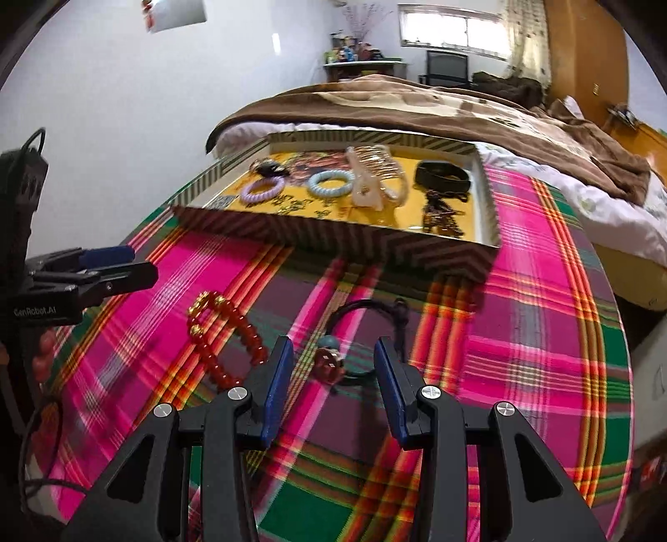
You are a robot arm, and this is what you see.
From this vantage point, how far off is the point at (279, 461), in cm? 10cm.
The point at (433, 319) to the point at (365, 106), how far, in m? 0.90m.
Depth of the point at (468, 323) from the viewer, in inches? 6in.
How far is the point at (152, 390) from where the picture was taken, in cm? 13cm.
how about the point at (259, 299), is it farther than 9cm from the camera Yes.
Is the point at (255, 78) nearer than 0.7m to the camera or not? No.
